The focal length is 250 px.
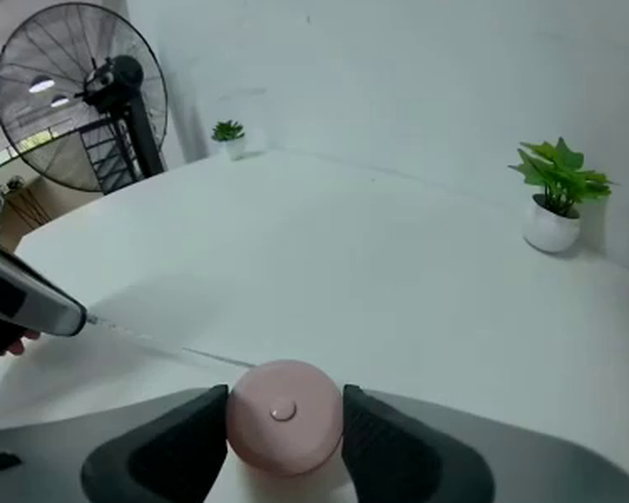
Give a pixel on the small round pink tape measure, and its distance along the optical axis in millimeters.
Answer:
(283, 421), 97 millimeters

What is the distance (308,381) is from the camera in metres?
0.109

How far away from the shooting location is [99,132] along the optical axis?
2029 millimetres

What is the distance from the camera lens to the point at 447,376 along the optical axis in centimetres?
12.5

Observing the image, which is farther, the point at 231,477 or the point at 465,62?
the point at 465,62

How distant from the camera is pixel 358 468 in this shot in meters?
0.084

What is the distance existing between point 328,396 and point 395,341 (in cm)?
6.1

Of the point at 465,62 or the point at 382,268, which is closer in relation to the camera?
the point at 382,268

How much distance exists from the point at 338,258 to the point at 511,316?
0.461 feet

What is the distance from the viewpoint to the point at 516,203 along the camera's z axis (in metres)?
0.264

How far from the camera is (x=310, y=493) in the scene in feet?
0.270

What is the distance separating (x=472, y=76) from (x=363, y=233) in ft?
0.752

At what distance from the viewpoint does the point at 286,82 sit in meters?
0.454

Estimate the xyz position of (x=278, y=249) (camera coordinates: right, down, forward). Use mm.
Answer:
(-33, -2, 233)

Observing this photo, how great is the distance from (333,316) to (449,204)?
0.723 ft

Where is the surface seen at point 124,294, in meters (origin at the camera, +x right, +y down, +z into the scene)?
(-0.171, 0.038, 0.190)

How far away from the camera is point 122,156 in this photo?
251.8cm

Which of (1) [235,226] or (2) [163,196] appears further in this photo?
(2) [163,196]
